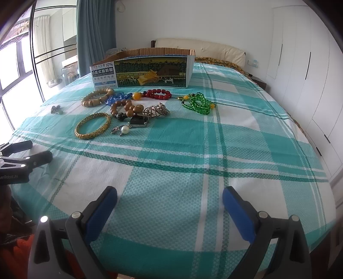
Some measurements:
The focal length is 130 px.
The camera is separated from the pearl brooch located at x=122, y=129 by 16.8 centimeters.
The Euclidean distance from the open cardboard box located at x=148, y=70 to the teal plaid sheet located at x=193, y=161 measures 25.4 centimeters.
The camera's distance to the point at x=167, y=86 comes out to 30.3 centimeters.
As far as I can tell, the open cardboard box located at x=148, y=70 is 27.7 centimeters from the camera.
